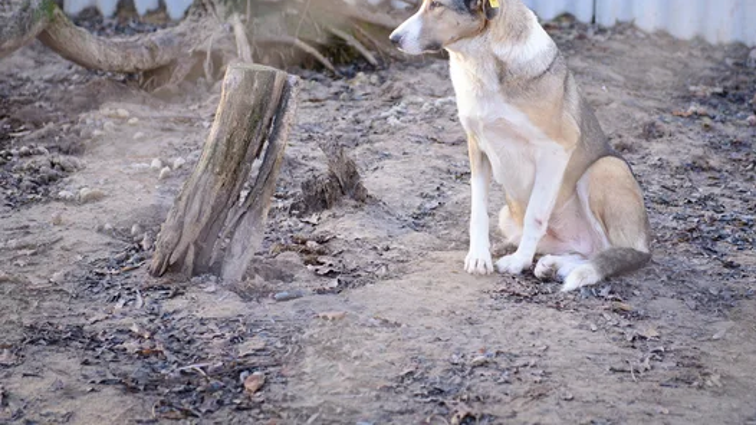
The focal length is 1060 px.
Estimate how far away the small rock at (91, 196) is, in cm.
565.2
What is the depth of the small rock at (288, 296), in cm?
457.2
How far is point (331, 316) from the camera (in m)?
4.305
